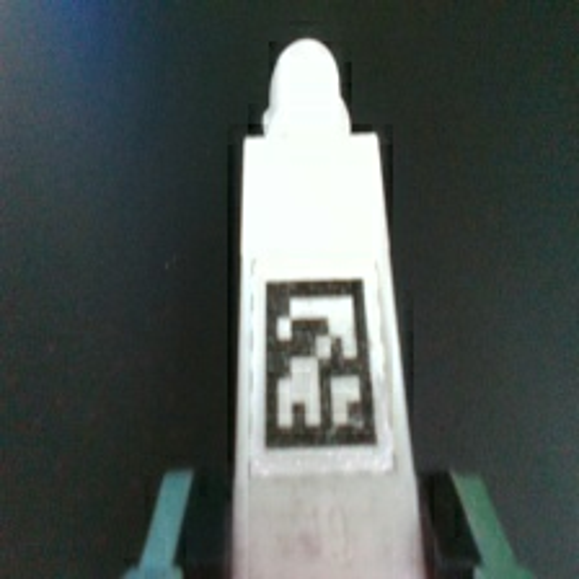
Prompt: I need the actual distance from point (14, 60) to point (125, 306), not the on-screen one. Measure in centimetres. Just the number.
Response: 9.0

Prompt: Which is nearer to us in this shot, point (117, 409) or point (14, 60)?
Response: point (117, 409)

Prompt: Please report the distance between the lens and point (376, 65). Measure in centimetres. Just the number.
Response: 14.4

